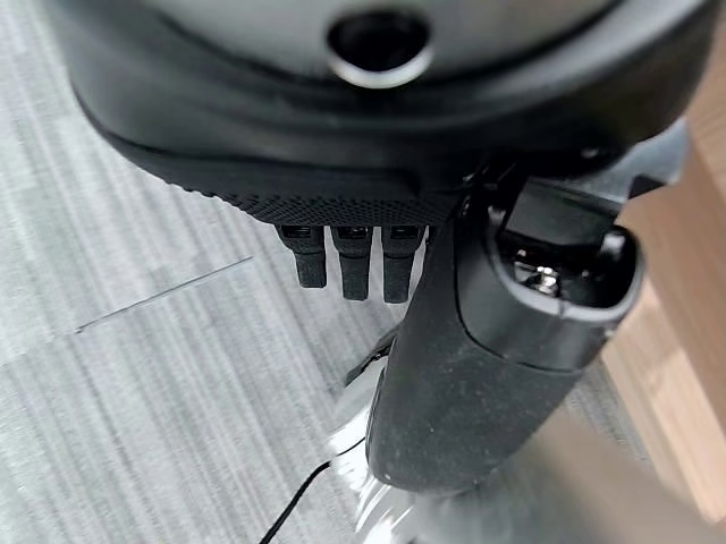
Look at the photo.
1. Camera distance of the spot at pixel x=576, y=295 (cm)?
~5.5 cm
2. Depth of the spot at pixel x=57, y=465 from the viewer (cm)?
~54.6 cm
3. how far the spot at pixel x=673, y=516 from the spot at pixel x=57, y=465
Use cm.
~78.7 cm
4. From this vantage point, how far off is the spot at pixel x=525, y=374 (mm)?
~61 mm
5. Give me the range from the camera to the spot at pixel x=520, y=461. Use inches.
~4.4 in
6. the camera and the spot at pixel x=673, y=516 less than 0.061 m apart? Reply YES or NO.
NO
